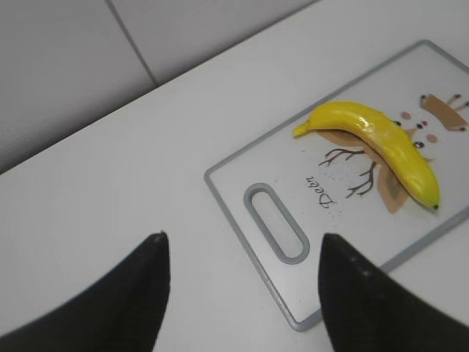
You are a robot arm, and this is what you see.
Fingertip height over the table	30 centimeters
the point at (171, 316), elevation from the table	0 centimeters
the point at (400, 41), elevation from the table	0 centimeters
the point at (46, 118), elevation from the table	3 centimeters
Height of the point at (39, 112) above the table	5 centimeters
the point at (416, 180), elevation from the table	4 centimeters
